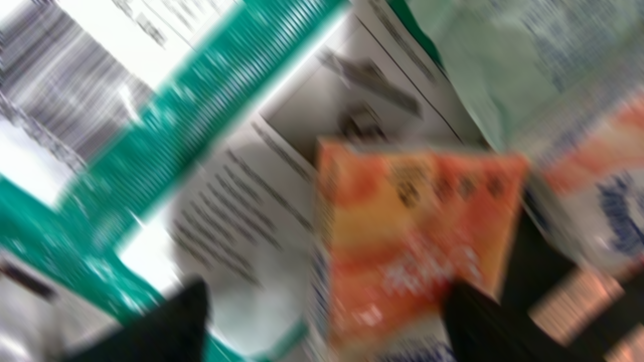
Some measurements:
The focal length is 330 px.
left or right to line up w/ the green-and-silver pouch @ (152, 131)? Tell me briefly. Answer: Left for the green-and-silver pouch @ (152, 131).
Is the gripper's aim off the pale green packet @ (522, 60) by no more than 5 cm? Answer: Nope
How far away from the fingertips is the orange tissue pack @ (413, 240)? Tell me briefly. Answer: 3.4 cm away.
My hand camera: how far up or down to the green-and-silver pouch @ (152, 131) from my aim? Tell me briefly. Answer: Shift 4.5 cm up to line up.
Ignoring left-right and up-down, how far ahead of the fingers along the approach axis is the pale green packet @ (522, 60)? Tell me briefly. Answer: About 1.8 cm along the axis.
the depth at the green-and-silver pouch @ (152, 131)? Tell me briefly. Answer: 9.1 cm from the camera.
